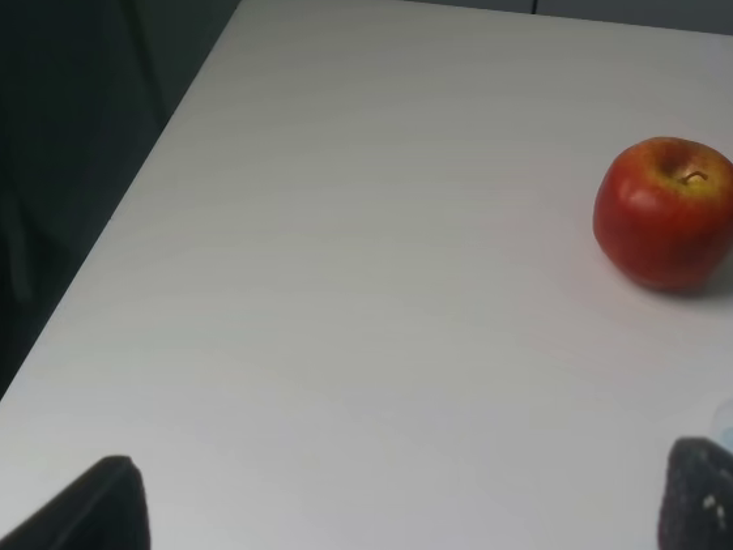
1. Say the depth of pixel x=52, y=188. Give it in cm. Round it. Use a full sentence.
Measured from the camera, pixel x=52, y=188 is 115 centimeters away.
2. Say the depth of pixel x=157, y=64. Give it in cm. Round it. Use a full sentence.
Measured from the camera, pixel x=157, y=64 is 98 centimeters away.
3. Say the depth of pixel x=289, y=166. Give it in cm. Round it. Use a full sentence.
Measured from the camera, pixel x=289, y=166 is 53 centimeters away.
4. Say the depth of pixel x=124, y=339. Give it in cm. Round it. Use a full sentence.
Measured from the camera, pixel x=124, y=339 is 44 centimeters away.
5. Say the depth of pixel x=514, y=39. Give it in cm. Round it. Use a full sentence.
Measured from the camera, pixel x=514, y=39 is 64 centimeters away.
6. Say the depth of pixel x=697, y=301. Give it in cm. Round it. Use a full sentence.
Measured from the camera, pixel x=697, y=301 is 46 centimeters away.
